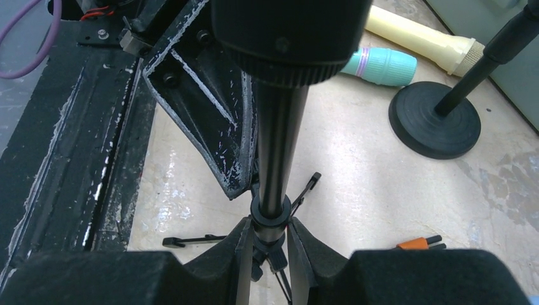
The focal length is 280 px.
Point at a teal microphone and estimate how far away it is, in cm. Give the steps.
Pixel: (381, 65)
Endpoints: (374, 82), (384, 48)
Size in pixels = √((384 - 374)² + (82 - 48)²) = 35 px
Real size ≈ 4.3 cm
Depth = focal length · real size / size in pixels = 280 · 4.3 / 35 = 34.4 cm
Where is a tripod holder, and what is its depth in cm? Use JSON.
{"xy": [435, 121], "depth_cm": 32.7}
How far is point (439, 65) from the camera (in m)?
0.38
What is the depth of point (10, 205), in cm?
27.3
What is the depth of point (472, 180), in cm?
31.5
